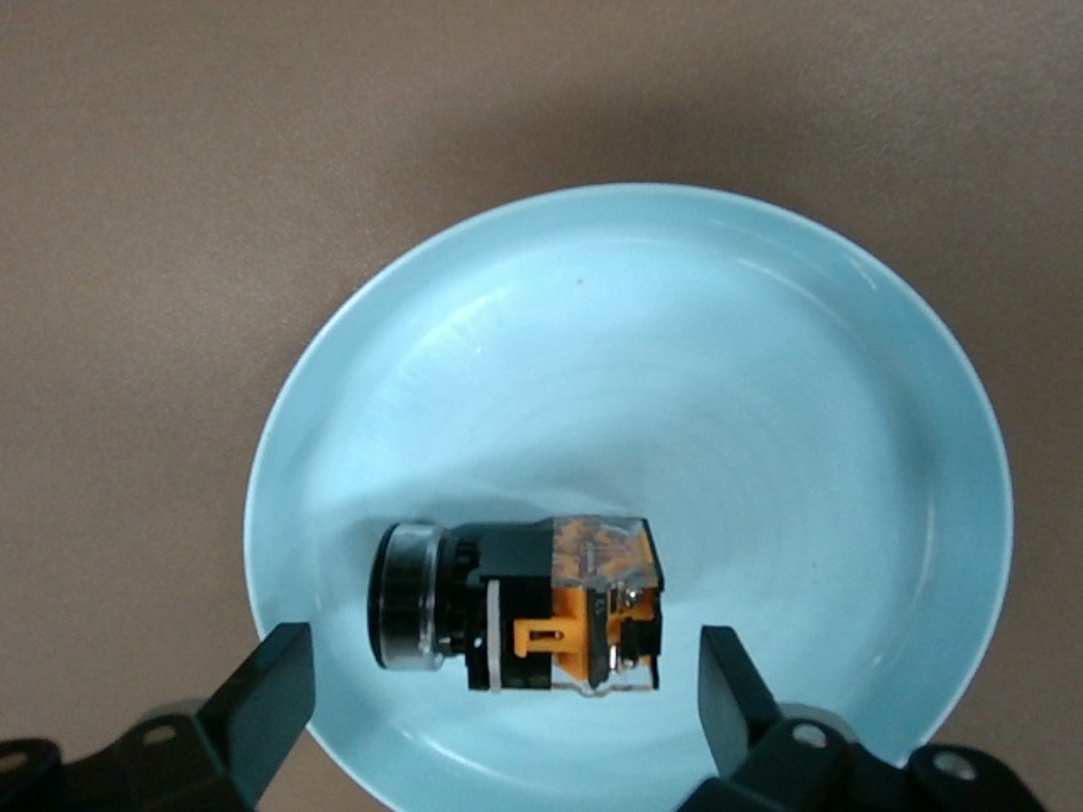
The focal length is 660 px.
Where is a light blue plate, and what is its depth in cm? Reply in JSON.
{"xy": [679, 356], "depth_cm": 15.8}
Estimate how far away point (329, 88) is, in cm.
14.9
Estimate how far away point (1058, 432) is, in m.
0.170
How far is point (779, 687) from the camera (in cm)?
18.4
